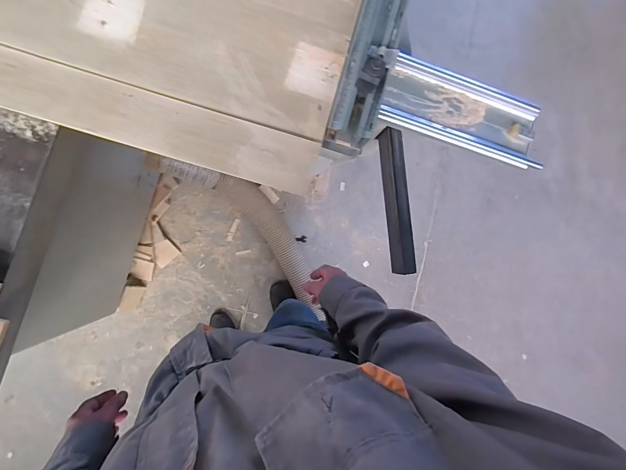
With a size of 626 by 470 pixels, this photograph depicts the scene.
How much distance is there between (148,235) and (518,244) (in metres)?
1.612

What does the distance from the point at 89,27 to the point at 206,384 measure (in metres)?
0.588

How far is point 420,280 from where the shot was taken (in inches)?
56.25

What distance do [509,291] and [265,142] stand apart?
55.98 inches

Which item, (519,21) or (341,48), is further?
(519,21)

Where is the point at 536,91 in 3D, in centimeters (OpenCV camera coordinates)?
(104.4, -66.7, 150.8)

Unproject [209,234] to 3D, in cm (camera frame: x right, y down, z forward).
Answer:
(-41.7, -0.1, 130.1)

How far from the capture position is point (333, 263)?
53.78 inches

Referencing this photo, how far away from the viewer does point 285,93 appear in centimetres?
55.3

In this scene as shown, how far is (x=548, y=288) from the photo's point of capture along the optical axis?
1.508 meters

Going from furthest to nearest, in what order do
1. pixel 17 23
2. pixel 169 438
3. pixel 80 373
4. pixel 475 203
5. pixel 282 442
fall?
1. pixel 475 203
2. pixel 80 373
3. pixel 17 23
4. pixel 169 438
5. pixel 282 442

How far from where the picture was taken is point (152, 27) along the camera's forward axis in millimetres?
537

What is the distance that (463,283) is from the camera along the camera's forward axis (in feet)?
4.779

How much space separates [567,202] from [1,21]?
196.8cm

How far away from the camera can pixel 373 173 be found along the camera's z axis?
136.9 cm

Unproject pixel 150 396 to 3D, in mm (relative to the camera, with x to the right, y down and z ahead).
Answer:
(-221, 219, 438)

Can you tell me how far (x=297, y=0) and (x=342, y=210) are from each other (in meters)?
0.902

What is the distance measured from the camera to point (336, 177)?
4.579ft

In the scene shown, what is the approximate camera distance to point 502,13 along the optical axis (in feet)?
5.218

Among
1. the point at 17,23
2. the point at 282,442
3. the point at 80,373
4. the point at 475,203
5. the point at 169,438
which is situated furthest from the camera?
the point at 475,203

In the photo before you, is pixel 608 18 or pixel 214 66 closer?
pixel 214 66

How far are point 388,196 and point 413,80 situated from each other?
1.173ft

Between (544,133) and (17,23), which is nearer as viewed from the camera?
(17,23)
